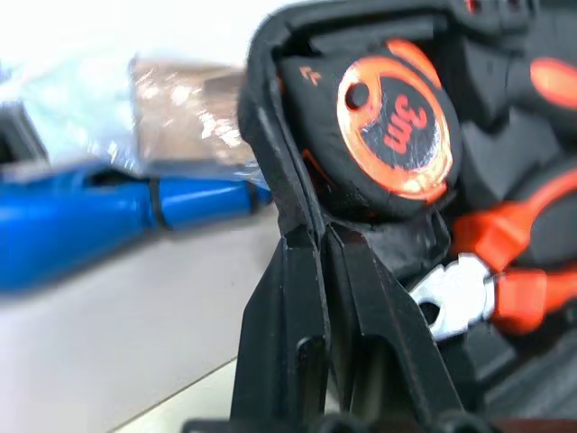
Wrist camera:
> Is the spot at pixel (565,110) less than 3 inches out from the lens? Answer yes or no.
no
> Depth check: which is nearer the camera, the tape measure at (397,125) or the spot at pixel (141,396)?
tape measure at (397,125)
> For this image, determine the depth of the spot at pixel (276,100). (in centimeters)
9.0
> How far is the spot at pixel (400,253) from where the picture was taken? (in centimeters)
11.6
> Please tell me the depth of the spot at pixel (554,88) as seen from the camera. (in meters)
0.130
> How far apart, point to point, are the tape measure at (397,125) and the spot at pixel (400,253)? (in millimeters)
41
